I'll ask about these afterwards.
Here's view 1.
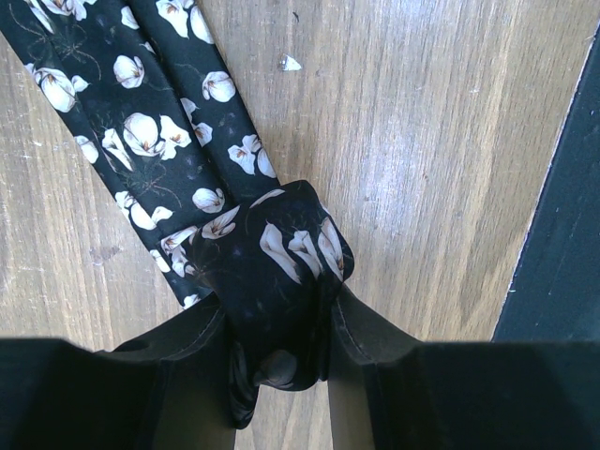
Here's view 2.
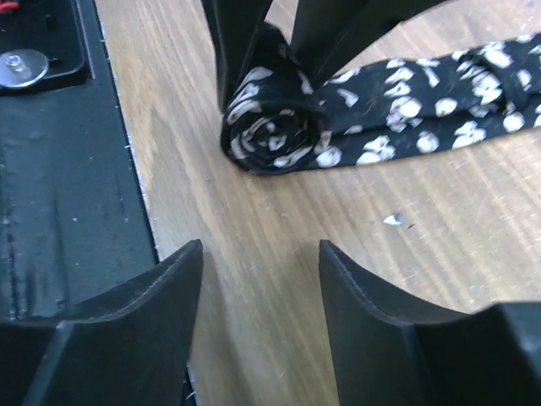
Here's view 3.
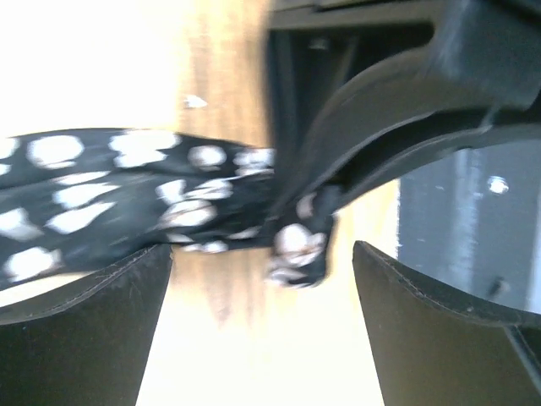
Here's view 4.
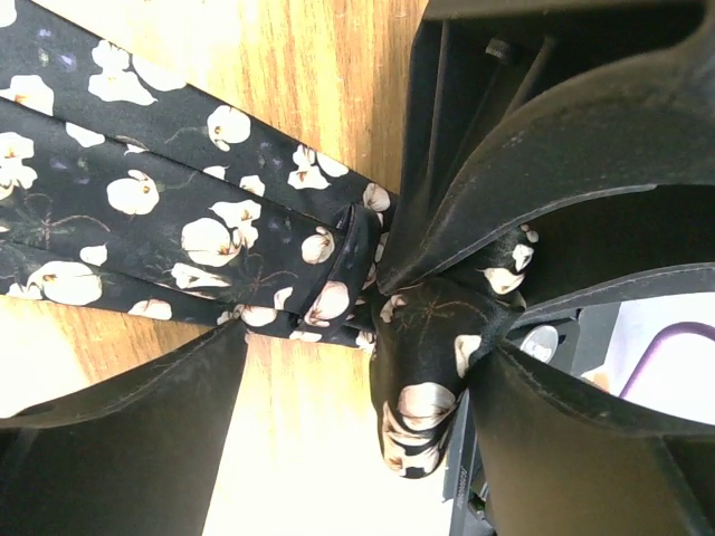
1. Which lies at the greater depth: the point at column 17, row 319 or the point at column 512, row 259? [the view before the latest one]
the point at column 512, row 259
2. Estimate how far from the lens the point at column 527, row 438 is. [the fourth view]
3.1 inches
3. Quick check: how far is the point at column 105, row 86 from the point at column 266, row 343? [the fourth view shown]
3.6 inches
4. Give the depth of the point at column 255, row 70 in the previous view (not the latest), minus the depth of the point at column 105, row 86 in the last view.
2.0 inches
